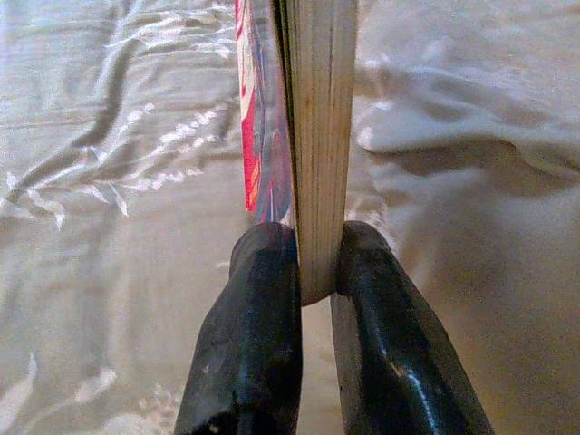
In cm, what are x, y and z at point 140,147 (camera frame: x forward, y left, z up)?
(30.7, 12.7, 5.9)

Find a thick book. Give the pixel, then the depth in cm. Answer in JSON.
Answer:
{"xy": [314, 136], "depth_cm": 6.8}

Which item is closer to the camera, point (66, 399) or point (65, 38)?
point (66, 399)

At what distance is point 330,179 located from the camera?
0.072 m

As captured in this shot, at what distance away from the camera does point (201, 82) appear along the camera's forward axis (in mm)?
340

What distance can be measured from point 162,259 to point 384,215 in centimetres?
16.3

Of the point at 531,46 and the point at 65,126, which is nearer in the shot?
the point at 531,46

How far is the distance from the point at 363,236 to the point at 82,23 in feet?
1.374

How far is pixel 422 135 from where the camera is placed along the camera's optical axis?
229 millimetres

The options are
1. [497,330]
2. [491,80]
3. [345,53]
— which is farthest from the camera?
[491,80]

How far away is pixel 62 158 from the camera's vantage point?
0.301 meters

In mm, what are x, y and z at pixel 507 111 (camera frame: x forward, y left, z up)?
(210, -127, 61)

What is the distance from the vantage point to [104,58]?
349 mm

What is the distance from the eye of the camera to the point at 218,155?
0.304 m

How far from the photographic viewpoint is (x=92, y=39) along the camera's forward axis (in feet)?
1.181

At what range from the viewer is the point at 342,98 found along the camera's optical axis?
66 millimetres

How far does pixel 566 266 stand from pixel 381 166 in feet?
0.421

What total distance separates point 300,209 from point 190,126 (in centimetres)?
27.1
